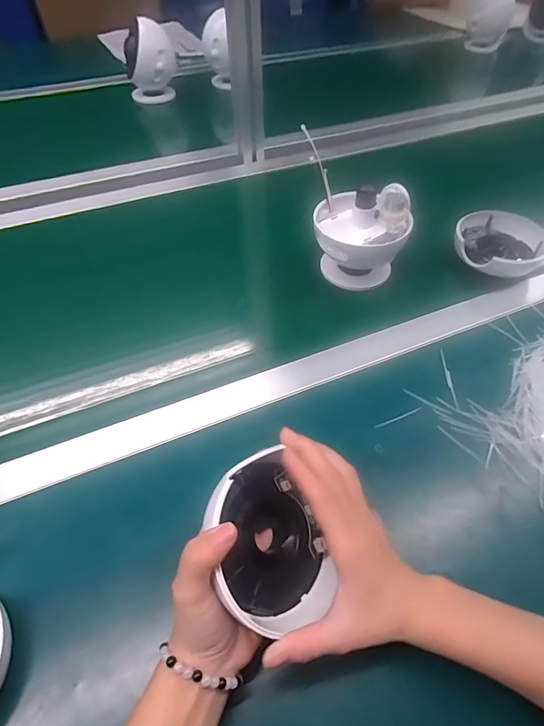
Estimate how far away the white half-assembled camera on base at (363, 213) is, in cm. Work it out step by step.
Opposite edges: (306, 126), (326, 280)
Real size ≈ 19.8 cm
Size in pixels = √((326 - 306)² + (280 - 126)²) = 155 px
Focal length ≈ 410 px
Distance = focal length × real size / size in pixels = 410 × 19.8 / 155 = 52.4 cm
